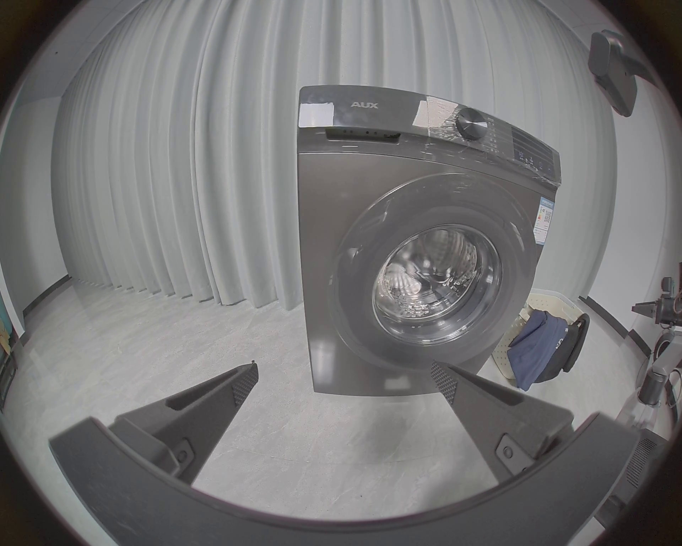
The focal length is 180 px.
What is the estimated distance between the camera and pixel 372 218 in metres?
0.29

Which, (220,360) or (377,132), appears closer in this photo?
(377,132)

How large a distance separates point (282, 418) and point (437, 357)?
52.1cm

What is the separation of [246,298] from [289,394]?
680 mm

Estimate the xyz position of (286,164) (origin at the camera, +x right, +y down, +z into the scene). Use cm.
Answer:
(-24.1, -47.8, 72.8)

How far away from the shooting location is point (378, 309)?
0.40 meters

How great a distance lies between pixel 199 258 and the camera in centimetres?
90.5

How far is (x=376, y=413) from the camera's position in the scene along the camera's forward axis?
1.733ft

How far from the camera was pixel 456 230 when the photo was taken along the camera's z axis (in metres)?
0.31

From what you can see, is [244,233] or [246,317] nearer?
[244,233]

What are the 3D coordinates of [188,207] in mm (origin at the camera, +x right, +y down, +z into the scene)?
(-809, -347, 778)

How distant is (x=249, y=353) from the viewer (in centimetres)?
73.1

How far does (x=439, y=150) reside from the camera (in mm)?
250

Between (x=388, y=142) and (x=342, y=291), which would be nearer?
(x=388, y=142)

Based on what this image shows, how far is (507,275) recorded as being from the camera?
1.049 feet

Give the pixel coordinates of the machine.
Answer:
(418,242)

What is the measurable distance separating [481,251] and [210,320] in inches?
48.05

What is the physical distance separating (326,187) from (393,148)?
0.13 meters
